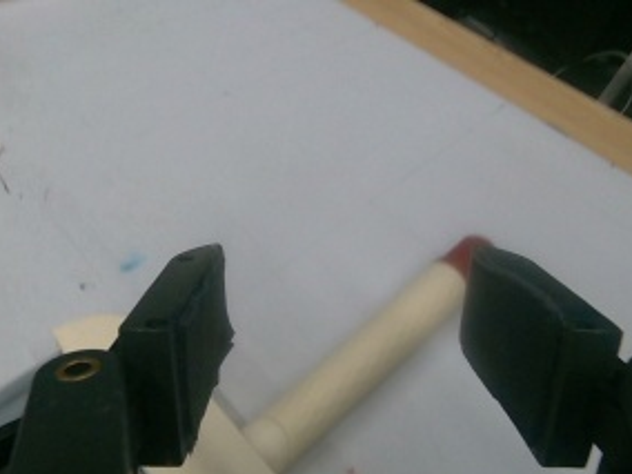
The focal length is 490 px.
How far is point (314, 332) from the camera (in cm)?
21.2
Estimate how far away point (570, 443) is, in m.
0.076
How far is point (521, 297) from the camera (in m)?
0.083
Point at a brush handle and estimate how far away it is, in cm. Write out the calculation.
Position in the image: (314, 406)
Endpoints: (357, 331), (391, 370)
Size in pixels = sqrt((391 - 357)^2 + (370 - 331)^2) = 52 px
Real size: about 2.1 cm
Depth = focal length * real size / size in pixels = 490 * 2.1 / 52 = 19.8 cm
